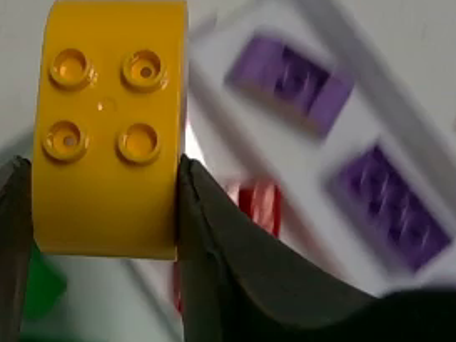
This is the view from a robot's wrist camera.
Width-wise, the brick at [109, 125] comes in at 3.2 cm.
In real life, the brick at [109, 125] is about 5.7 cm long.
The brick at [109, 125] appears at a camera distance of 14.3 cm.
